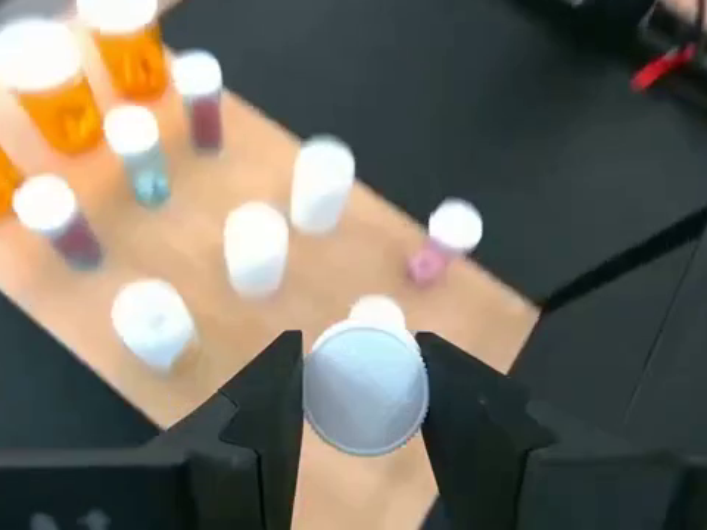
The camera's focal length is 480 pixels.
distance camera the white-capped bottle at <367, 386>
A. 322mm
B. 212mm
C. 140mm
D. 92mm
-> D.
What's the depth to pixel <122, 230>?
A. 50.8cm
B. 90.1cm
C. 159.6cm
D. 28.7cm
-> D.
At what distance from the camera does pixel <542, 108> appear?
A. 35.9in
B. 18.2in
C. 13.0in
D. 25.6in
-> B.
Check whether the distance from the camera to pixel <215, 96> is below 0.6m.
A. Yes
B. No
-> A.
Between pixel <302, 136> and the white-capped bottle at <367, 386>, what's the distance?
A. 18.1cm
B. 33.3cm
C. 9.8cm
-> B.
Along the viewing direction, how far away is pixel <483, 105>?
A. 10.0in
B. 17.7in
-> B.
